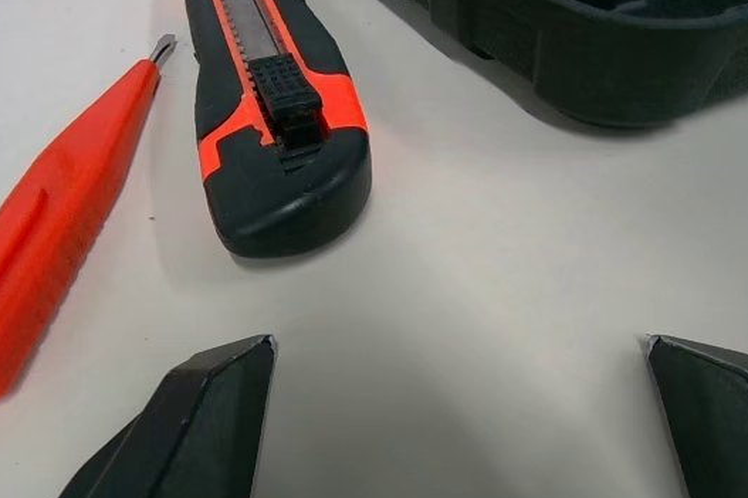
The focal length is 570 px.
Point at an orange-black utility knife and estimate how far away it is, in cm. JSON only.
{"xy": [283, 141], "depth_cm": 11.5}
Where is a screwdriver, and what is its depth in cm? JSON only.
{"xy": [22, 267], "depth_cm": 10.6}
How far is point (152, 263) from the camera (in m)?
0.120
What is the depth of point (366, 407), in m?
0.099
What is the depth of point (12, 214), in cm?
11.3
